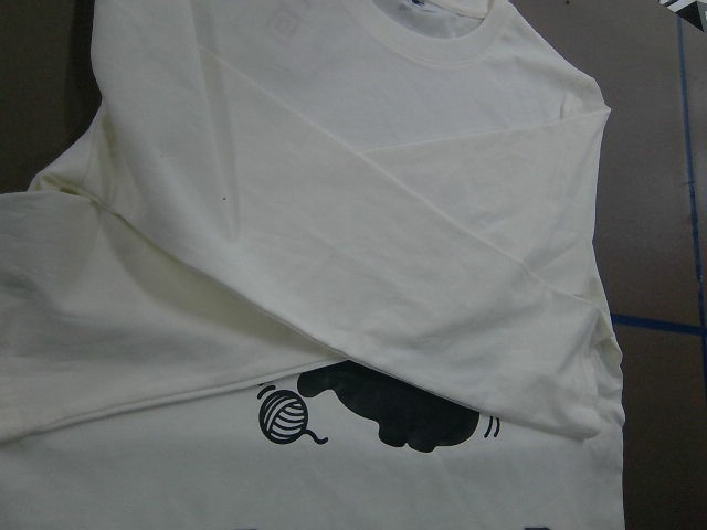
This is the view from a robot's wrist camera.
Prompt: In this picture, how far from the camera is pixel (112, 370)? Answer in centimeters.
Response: roughly 26.6 cm

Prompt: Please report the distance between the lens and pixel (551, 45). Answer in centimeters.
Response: roughly 50.5 cm

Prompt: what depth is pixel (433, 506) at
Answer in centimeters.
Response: roughly 35.3 cm

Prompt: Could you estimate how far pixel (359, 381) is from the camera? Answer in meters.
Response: roughly 0.340 m

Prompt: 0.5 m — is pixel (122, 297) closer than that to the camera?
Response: yes

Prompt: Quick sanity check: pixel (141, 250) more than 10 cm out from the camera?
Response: yes

